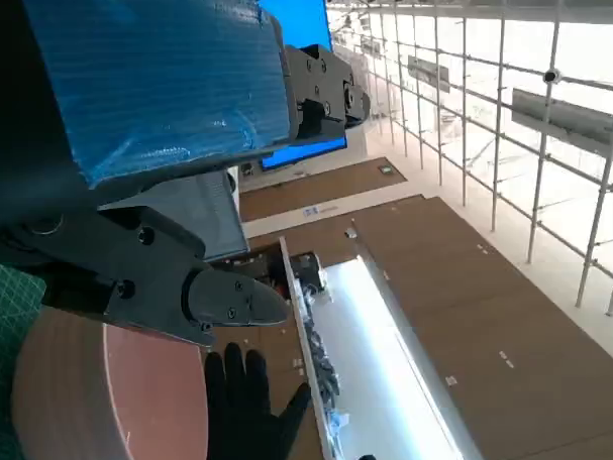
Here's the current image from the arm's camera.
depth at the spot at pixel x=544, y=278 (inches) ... 111.4
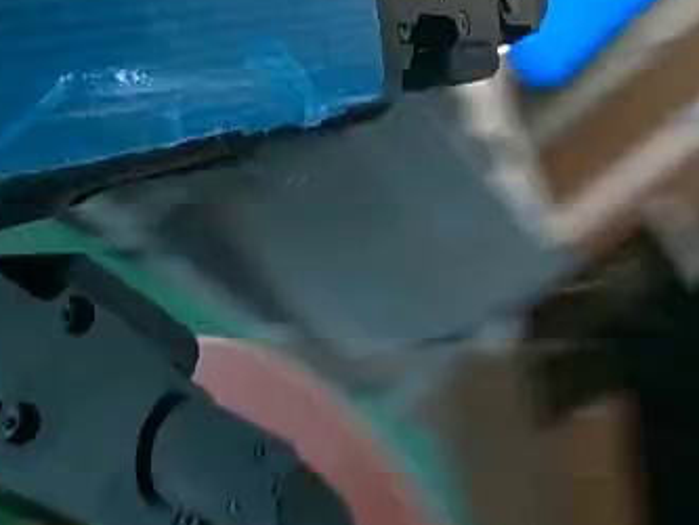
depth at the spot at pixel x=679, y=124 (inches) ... 147.2
